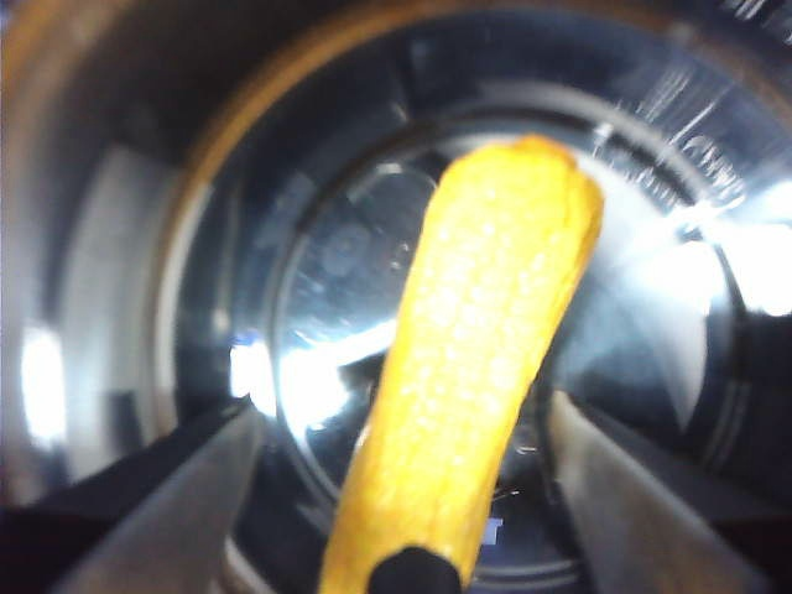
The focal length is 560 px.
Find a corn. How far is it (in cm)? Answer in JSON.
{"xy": [512, 217], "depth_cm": 10.6}
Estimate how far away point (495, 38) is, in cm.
13.8
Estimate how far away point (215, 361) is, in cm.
14.7
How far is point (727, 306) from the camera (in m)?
0.15
